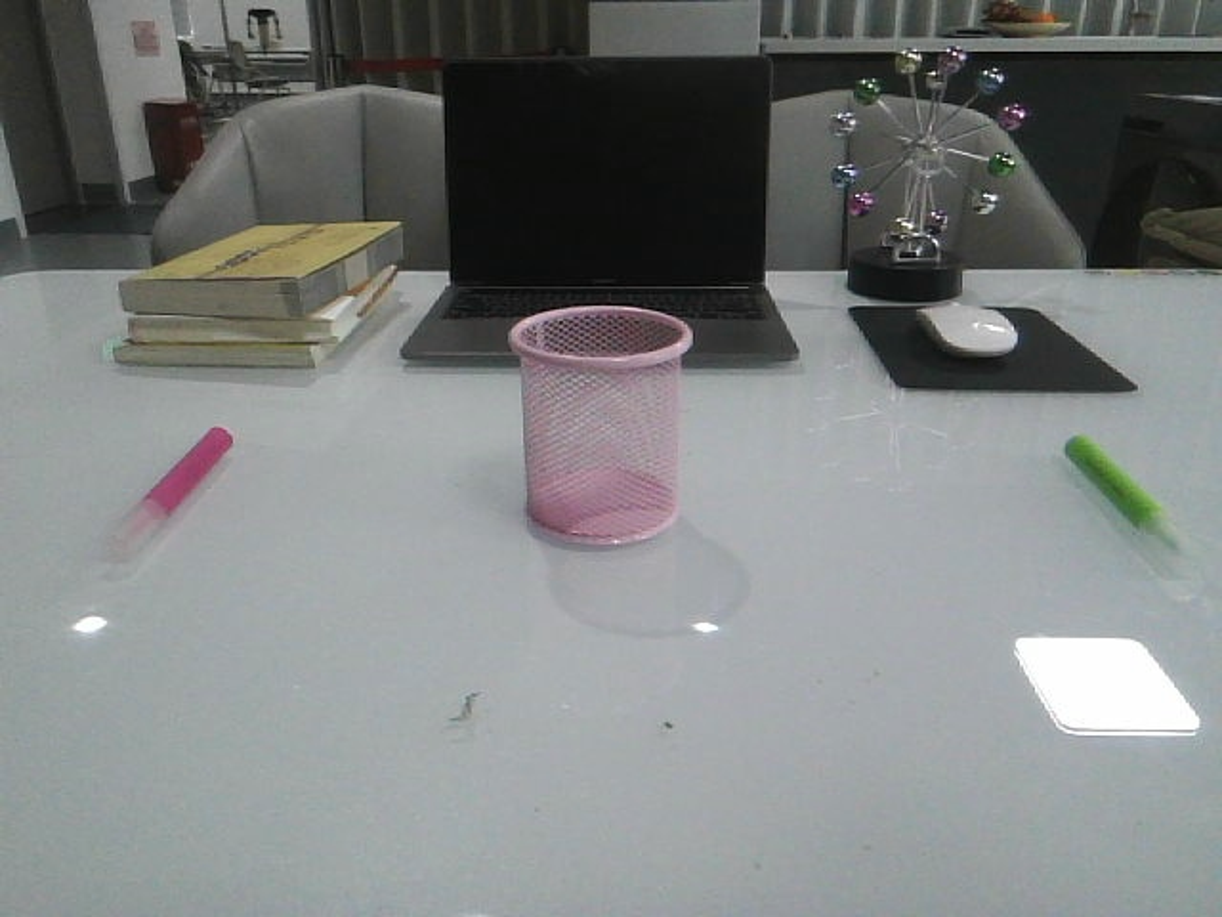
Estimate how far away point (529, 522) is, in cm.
48.3
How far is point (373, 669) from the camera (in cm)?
38.0
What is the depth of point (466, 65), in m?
0.862
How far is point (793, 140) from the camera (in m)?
1.140
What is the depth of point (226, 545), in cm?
47.2
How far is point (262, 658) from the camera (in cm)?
38.8
